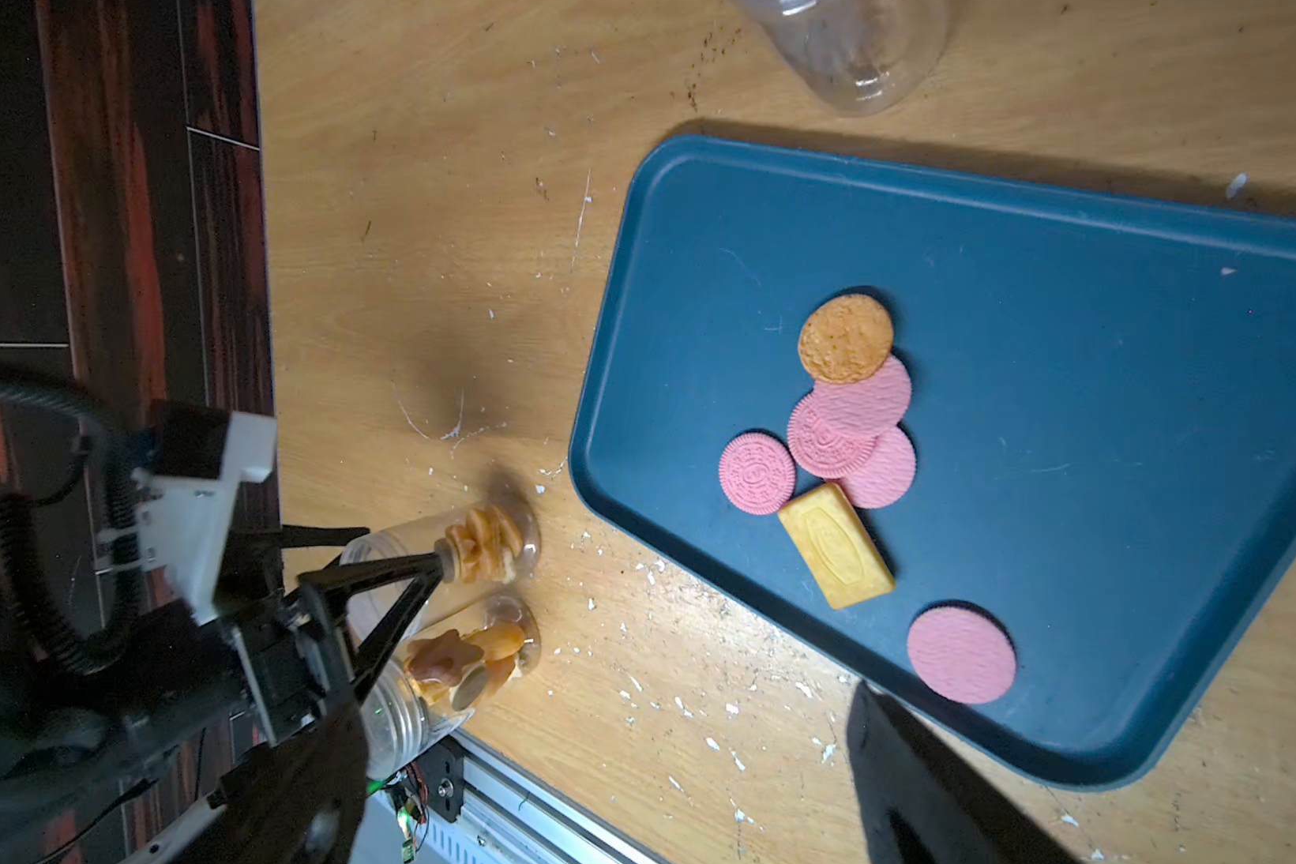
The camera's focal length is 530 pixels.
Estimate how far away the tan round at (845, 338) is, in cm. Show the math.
Real size ≈ 4.0 cm
Edge pixels: (845, 295), (845, 383)
Apparent size = 383 − 295 = 88 px
Distance = focal length × real size ÷ apparent size = 530 × 4.0 ÷ 88 = 24.1 cm
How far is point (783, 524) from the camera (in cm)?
28.2
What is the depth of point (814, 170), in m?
0.27
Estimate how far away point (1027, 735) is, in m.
0.24
